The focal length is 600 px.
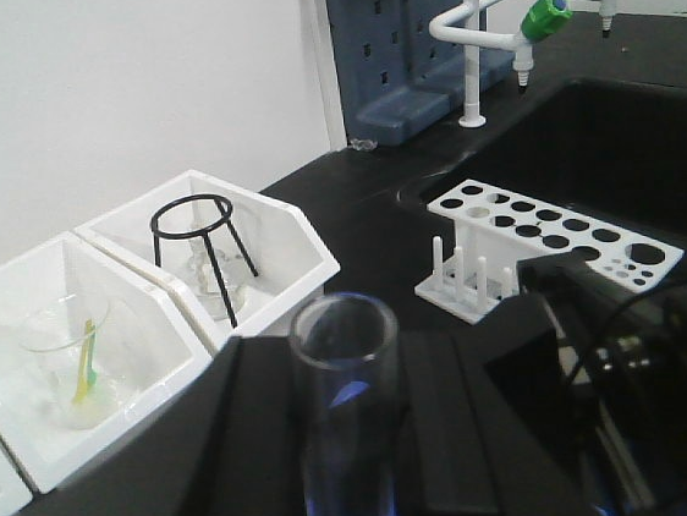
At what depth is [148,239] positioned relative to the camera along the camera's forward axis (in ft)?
2.28

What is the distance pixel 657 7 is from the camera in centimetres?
132.5

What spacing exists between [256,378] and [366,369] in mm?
23

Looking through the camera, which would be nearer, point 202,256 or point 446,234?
point 202,256

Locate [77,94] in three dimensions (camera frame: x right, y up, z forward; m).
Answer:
(-0.295, 0.182, 0.667)

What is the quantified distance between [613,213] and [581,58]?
12.79 inches

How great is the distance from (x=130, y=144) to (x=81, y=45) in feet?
0.41

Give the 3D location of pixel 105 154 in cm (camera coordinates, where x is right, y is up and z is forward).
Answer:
(-28.2, 12.3, 71.4)

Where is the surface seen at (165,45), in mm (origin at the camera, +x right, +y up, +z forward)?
(-216, 258, 723)

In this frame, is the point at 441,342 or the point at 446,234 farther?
the point at 446,234

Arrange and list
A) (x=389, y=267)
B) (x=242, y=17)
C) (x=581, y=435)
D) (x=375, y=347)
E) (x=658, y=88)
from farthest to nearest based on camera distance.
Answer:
(x=658, y=88) → (x=242, y=17) → (x=389, y=267) → (x=581, y=435) → (x=375, y=347)

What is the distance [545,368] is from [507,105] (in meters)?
0.91

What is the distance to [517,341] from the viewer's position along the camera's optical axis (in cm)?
19.2

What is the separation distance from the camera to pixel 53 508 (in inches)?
2.81

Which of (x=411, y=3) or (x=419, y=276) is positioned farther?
(x=411, y=3)

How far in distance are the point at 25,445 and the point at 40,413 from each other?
0.443 ft

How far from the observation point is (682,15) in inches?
50.39

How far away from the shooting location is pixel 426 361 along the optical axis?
0.11 m

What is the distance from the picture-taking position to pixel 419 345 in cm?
11.7

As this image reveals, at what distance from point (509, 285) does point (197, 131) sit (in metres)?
0.46

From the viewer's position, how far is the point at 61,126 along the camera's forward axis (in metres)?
0.67

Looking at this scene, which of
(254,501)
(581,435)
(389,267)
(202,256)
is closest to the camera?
(254,501)

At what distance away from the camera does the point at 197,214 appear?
741 mm
